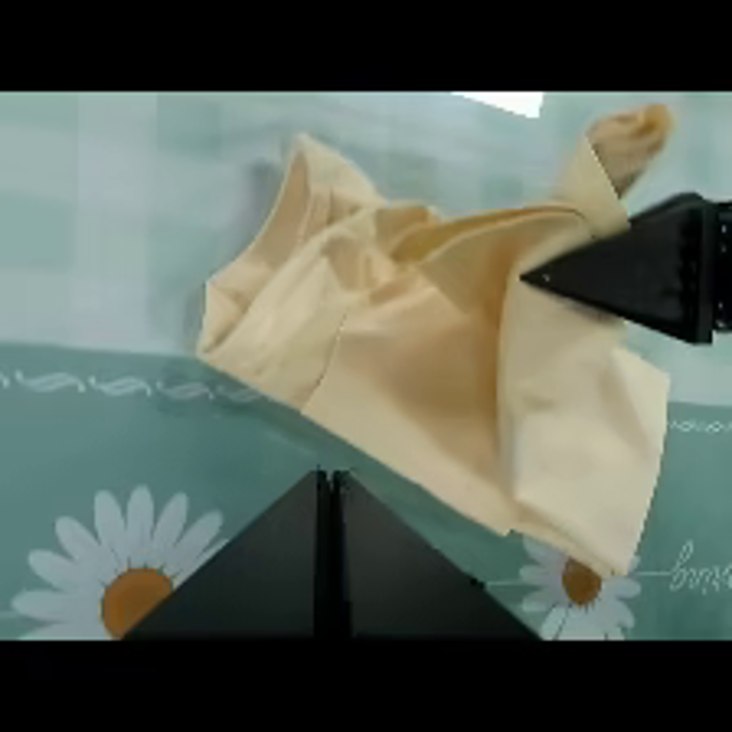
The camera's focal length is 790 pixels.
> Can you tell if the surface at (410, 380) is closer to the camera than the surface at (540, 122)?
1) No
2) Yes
2) Yes
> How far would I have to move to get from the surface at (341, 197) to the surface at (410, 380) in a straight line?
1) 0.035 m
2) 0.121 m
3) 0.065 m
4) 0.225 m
2) 0.121 m
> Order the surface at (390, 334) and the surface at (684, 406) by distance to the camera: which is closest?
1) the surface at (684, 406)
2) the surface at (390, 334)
2) the surface at (390, 334)
